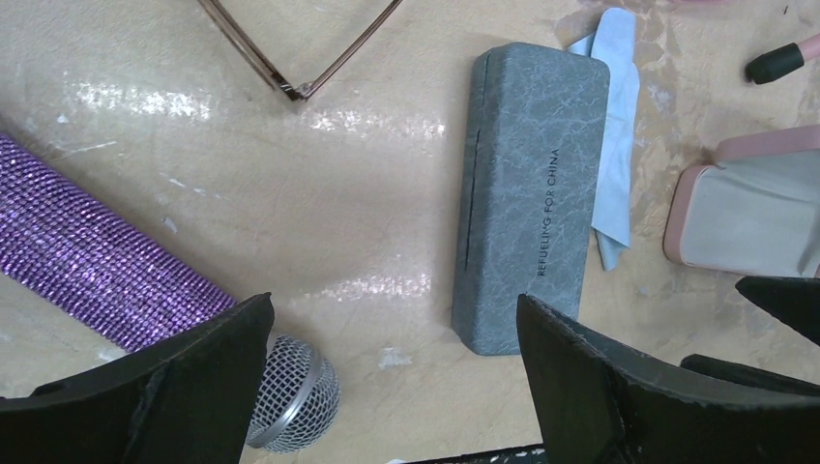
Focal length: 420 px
Does the extended centerline of the gripper come within 50 millimetres of the purple glitter microphone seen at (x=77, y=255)? (Y/N)

N

How far away along the pointing direction is the pink case seen at (x=758, y=159) from the gripper fingertips?

117 millimetres

Would a move to the left bring the gripper in line with the pink case seen at (x=758, y=159)? (Y/N)

N

Give me the side offset to the light blue cloth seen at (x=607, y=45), measured from the fingertips.

Right 120 millimetres

In the direction the gripper is pointing, how far off is the grey case seen at (x=539, y=91)?

107 millimetres

fingertips to the purple glitter microphone, forward component along the approach axis only?

16 millimetres

